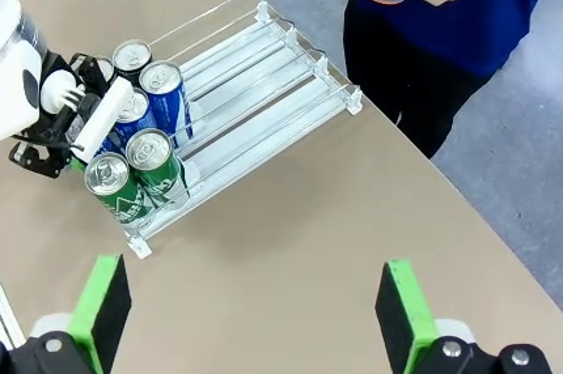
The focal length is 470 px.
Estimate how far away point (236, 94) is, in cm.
69.8
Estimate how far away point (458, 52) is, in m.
0.720
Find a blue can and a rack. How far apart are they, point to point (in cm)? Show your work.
Blue can: pixel (163, 84), depth ≈ 55.4 cm
Rack: pixel (262, 88), depth ≈ 70.1 cm
Offset across the image ≈ 12.4 cm
Depth offset = 70.1 − 55.4 = 14.7 cm
Total distance = √(offset across the image² + depth offset²) = √(12.4² + 14.7²) = 19.2 cm
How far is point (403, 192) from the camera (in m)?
0.609
